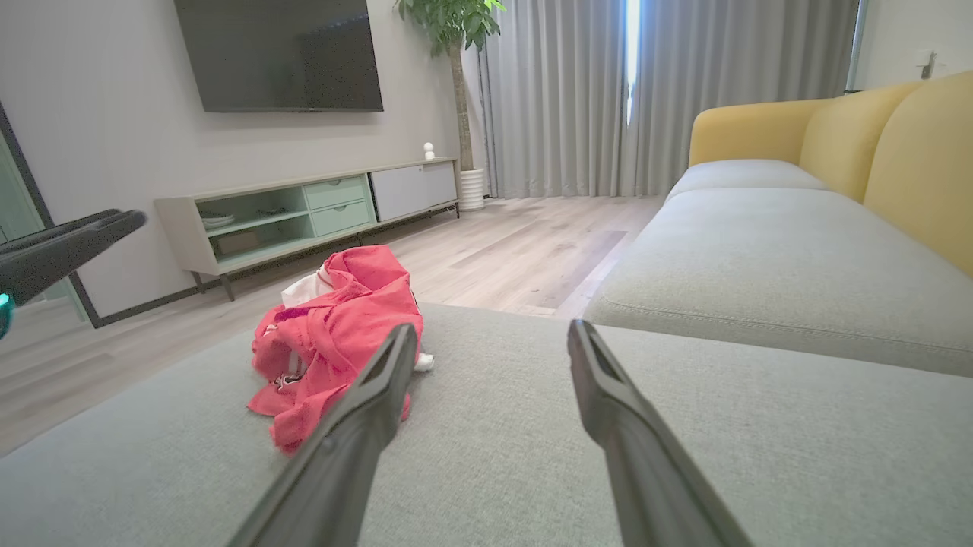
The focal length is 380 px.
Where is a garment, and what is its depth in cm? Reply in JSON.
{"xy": [334, 334], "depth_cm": 33.1}
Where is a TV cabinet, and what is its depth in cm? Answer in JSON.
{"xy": [303, 212], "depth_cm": 203.5}
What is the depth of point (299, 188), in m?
2.000
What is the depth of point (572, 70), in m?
3.293
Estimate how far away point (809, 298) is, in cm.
49.2
